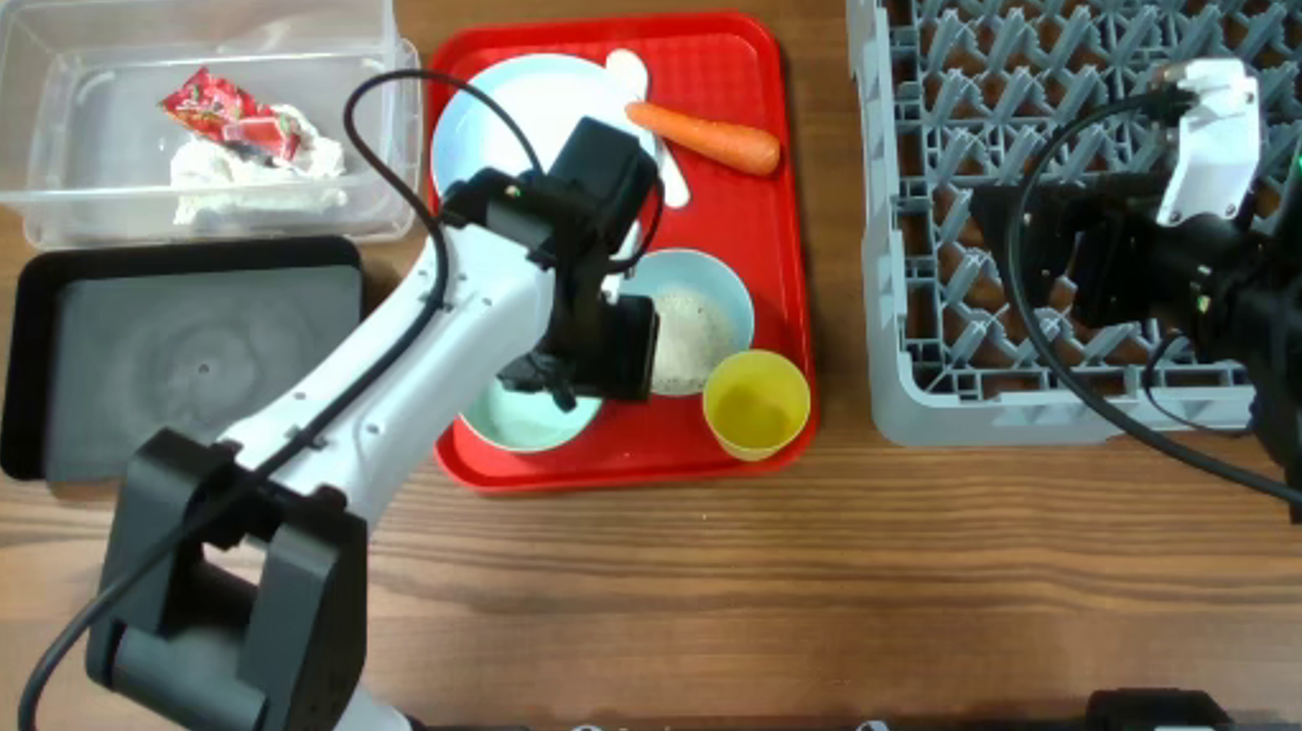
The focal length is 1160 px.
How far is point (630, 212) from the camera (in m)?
0.69
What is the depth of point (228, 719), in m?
0.45
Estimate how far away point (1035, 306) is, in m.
0.60
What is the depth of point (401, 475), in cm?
50.3
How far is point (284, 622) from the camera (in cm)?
43.1
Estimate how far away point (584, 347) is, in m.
0.71
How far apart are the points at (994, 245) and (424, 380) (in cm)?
31.0
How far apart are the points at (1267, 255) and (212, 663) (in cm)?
48.8
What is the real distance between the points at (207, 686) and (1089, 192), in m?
0.45
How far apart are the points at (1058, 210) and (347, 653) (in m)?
0.38
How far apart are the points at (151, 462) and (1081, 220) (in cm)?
43.0
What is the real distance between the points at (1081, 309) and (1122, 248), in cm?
3.6
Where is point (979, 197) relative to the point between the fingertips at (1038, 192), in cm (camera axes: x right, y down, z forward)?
-4.1, 0.7, -3.2
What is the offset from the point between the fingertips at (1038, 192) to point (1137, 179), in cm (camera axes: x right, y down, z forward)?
5.6, -0.7, -0.2
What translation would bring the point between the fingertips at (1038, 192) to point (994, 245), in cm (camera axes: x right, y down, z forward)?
-3.6, 3.4, -4.4
